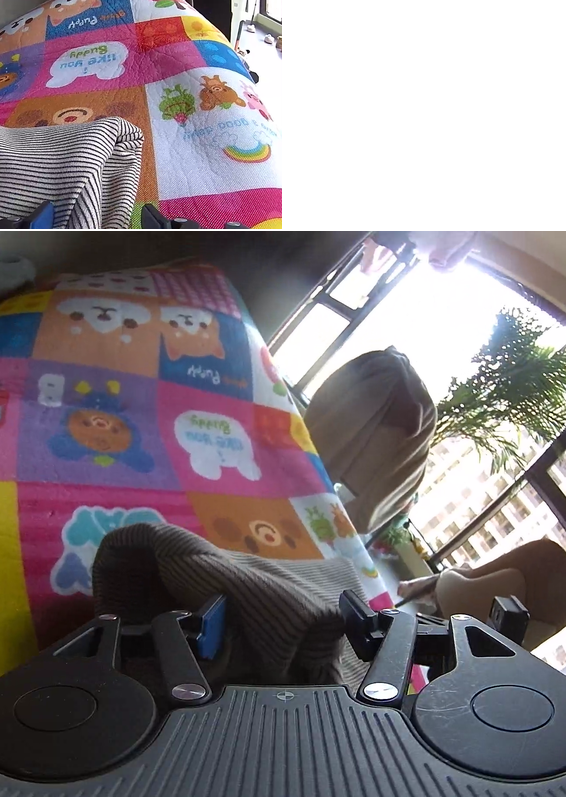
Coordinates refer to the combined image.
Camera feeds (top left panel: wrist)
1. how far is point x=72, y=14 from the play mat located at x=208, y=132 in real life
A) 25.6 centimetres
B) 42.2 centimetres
B
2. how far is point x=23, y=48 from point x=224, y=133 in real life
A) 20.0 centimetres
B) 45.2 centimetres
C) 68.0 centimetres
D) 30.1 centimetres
B
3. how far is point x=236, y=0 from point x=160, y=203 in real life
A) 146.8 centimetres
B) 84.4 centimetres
A
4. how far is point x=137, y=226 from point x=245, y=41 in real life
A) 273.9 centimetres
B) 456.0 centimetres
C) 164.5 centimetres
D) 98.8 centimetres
A
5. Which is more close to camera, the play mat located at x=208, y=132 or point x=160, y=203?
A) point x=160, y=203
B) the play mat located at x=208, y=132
A
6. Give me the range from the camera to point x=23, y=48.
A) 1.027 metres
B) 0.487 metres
B
